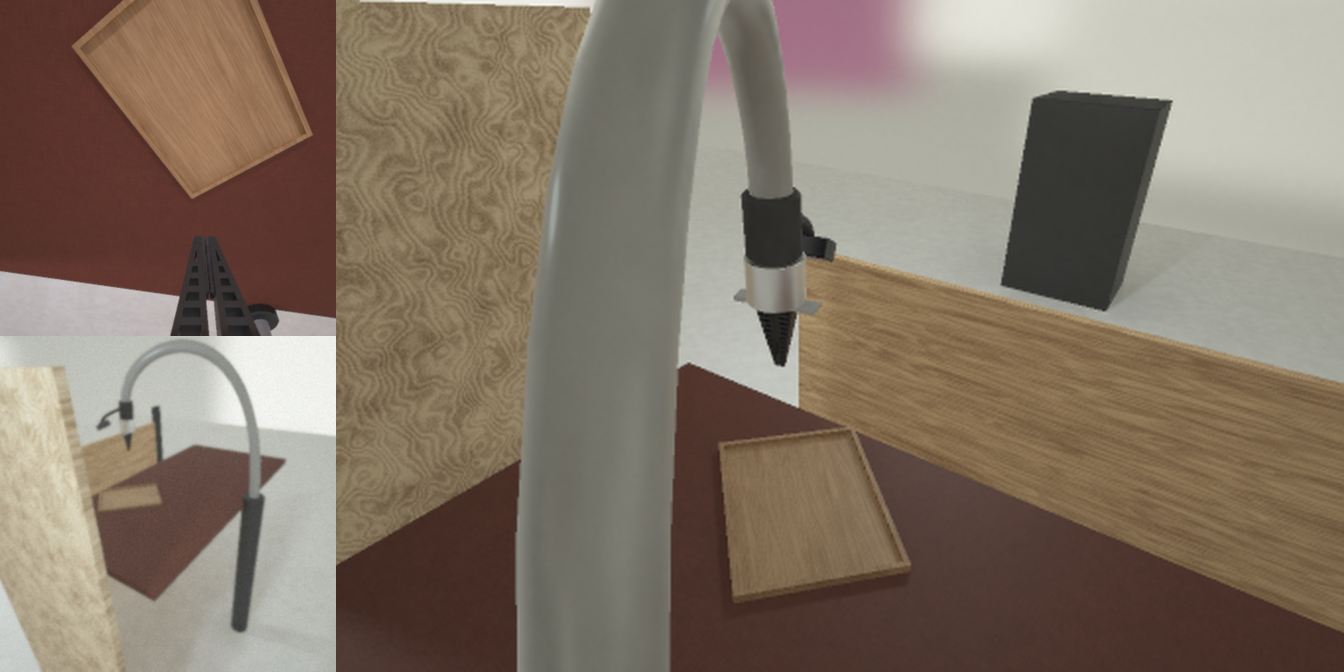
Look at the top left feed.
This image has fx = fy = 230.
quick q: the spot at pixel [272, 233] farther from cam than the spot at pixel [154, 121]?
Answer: yes
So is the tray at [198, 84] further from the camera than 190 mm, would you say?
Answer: yes
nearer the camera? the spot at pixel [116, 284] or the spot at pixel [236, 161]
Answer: the spot at pixel [236, 161]
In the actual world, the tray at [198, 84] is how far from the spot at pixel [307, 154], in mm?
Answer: approximately 193 mm
